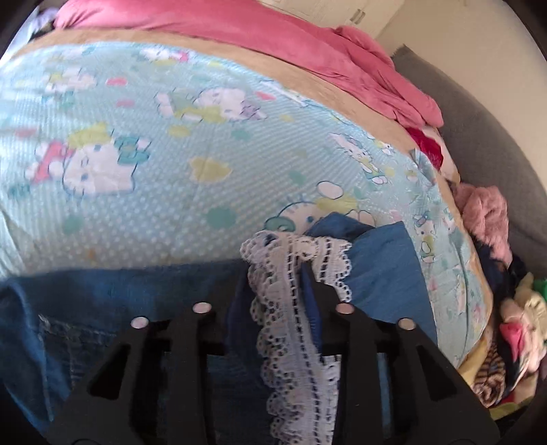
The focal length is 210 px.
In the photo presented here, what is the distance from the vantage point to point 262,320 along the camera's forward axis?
0.100 metres

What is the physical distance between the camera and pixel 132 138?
0.463ft

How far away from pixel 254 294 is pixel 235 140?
0.147 m

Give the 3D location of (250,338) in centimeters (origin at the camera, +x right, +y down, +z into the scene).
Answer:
(-1.1, 6.1, 9.4)

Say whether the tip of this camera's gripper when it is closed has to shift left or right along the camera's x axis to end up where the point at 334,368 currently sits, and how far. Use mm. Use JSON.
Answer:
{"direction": "right", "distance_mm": 34}

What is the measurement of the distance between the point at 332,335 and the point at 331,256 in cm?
6.5

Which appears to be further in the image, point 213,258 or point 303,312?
point 213,258

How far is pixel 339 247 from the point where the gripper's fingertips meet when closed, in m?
0.047

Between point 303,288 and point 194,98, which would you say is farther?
point 194,98

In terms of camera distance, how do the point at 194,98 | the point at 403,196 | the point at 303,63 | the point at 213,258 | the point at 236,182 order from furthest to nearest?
1. the point at 303,63
2. the point at 403,196
3. the point at 194,98
4. the point at 236,182
5. the point at 213,258

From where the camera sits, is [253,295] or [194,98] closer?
[253,295]

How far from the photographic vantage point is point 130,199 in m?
0.118

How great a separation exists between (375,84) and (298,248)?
1004 mm

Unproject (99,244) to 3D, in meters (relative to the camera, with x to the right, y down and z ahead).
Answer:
(-0.104, 0.016, 0.094)

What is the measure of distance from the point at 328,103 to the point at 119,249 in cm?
45.7

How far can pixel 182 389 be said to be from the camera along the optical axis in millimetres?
39

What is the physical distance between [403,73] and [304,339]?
2030 mm

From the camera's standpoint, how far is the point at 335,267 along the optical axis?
0.124 metres

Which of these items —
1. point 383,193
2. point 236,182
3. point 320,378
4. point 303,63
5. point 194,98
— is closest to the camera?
point 320,378

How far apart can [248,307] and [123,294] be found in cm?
6.5

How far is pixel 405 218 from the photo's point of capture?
0.936 feet

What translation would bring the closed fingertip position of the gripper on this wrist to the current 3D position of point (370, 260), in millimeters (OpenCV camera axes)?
(76, -2, 19)

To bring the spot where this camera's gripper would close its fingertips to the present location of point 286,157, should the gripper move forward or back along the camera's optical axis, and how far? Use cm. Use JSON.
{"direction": "forward", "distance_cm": 8.1}

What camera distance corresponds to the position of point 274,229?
0.158m

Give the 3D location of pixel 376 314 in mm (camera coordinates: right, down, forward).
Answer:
(76, 71, 131)

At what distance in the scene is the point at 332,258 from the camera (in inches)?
4.95

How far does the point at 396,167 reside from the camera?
38.1 centimetres
